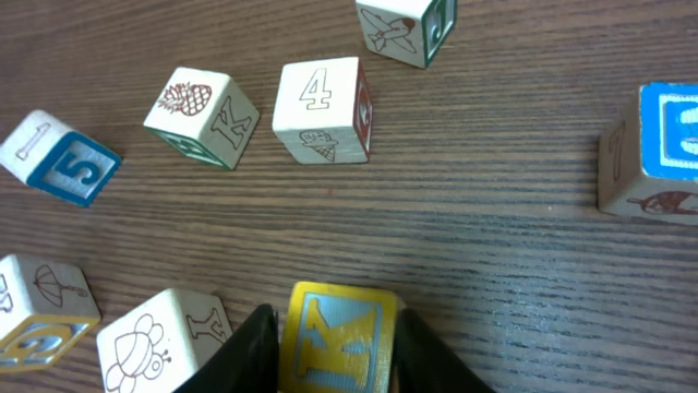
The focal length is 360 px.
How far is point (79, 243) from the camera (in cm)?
16.8
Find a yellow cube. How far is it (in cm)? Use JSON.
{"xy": [335, 359], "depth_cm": 9.1}
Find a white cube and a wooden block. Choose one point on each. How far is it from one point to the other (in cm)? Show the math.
White cube: pixel (204, 115), depth ≈ 13.9 cm
Wooden block: pixel (323, 112), depth ≈ 12.4 cm
Offset in the image plane ≈ 4.8 cm
Depth offset = 13.9 - 12.4 = 1.5 cm
Distance = √(offset in the image plane² + depth offset²) = √(4.8² + 1.5²) = 5.0 cm
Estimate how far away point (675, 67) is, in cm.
13.0
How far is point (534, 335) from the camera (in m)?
0.109
